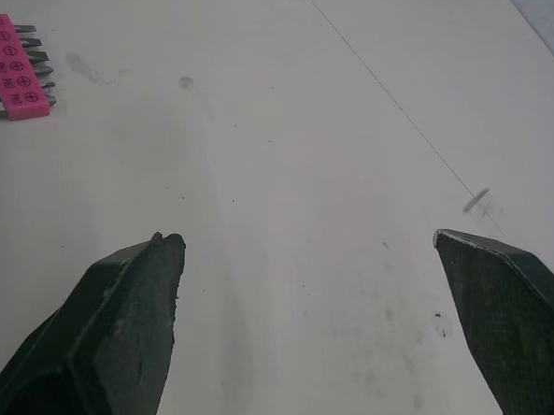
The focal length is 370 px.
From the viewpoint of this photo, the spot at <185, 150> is 8 in away.
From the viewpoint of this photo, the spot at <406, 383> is 8 in away.
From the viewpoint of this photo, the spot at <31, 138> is 6 in away.
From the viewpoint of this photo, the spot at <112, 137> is 7 in away.
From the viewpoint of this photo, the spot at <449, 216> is 11 in away.
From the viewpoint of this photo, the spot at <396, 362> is 8 in away.
